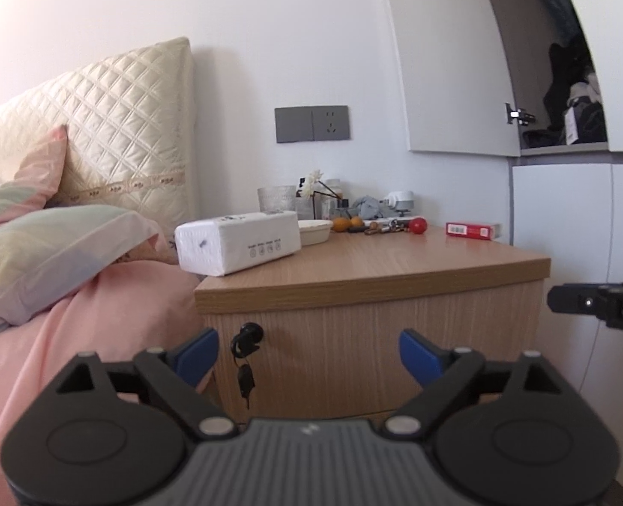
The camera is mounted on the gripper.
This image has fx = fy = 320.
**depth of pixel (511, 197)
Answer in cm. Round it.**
76 cm, roughly.

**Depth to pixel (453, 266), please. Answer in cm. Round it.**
Maybe 30 cm.

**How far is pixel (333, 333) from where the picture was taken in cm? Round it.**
It's roughly 31 cm from the lens.

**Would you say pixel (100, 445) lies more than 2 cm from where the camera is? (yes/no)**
yes

